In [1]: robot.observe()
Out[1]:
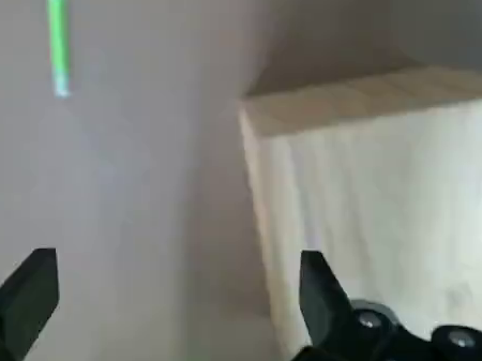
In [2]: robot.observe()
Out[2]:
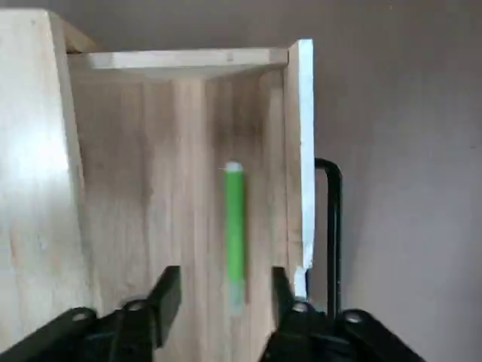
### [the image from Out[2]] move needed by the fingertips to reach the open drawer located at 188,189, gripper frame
3.6 centimetres left / 3.8 centimetres up / 8.0 centimetres forward

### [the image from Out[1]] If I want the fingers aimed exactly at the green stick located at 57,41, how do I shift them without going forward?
18.4 centimetres left / 10.5 centimetres up

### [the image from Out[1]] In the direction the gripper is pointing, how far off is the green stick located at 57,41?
38.6 centimetres

